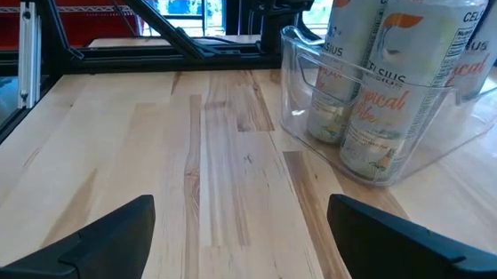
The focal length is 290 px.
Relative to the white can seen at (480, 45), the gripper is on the left.
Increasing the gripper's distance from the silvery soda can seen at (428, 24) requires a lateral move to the left.
